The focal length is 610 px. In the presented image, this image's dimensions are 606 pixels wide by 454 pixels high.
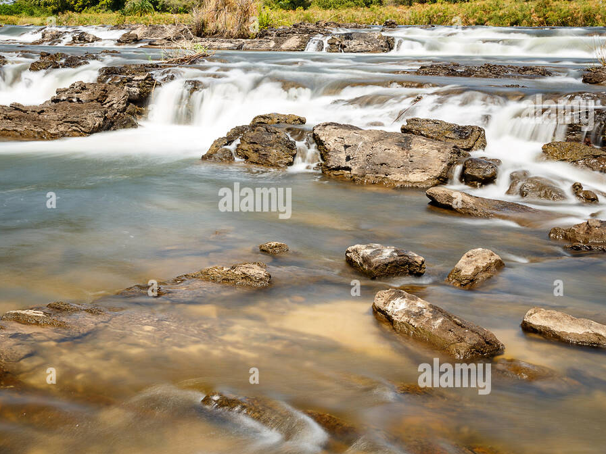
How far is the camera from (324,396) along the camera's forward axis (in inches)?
134

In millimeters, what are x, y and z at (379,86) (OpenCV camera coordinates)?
(1697, -3133, 13747)

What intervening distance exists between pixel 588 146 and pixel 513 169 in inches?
53.4

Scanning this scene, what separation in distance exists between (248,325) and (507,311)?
2.03 m

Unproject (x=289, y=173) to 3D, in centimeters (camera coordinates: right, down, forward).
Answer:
(-24, -89, 1019)

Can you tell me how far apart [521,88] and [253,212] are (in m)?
7.57

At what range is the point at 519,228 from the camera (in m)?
7.39

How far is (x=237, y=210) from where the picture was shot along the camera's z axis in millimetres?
7958

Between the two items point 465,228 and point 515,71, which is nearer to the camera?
point 465,228

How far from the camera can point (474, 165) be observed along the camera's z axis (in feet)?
30.8

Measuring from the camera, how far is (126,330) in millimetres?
4016

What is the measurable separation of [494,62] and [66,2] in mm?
58714

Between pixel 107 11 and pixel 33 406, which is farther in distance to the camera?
pixel 107 11

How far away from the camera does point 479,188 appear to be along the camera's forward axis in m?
9.29

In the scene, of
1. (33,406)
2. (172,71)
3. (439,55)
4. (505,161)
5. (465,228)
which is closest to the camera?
(33,406)

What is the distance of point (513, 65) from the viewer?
17.1 metres

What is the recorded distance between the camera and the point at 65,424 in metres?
2.98

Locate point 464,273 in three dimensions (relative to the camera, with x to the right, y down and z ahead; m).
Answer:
(1.39, 0.40, 5.38)

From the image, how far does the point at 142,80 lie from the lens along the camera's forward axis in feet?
46.7

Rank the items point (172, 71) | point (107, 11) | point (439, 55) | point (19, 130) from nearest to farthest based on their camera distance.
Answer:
point (19, 130) < point (172, 71) < point (439, 55) < point (107, 11)

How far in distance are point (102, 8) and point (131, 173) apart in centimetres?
6028

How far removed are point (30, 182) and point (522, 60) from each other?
1701 centimetres

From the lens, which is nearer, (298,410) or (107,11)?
(298,410)
